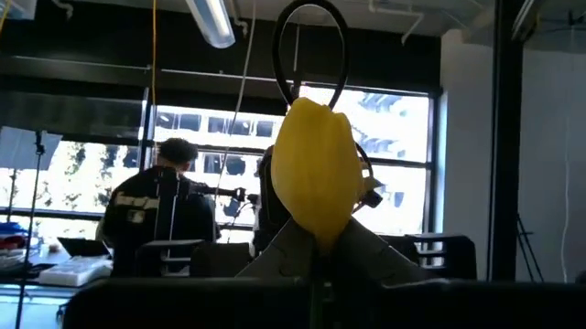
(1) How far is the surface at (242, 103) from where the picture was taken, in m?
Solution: Roughly 3.329 metres.
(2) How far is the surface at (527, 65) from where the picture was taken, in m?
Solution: Roughly 3.004 metres.
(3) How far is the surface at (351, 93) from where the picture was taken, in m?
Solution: Roughly 3.391 metres.
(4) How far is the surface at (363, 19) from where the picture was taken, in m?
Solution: Roughly 3.114 metres.
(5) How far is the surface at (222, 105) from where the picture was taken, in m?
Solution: Roughly 3.274 metres.
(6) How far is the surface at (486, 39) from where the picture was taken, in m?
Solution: Roughly 2.932 metres.
